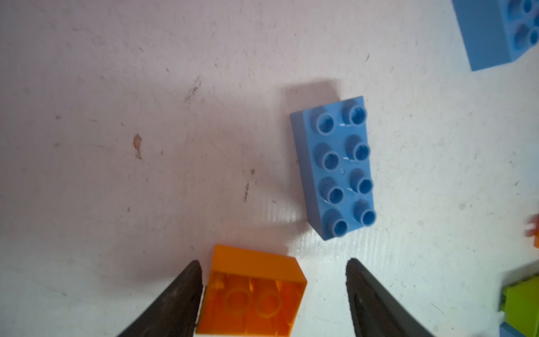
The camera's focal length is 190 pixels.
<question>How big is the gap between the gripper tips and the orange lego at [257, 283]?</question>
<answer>0.8 cm</answer>
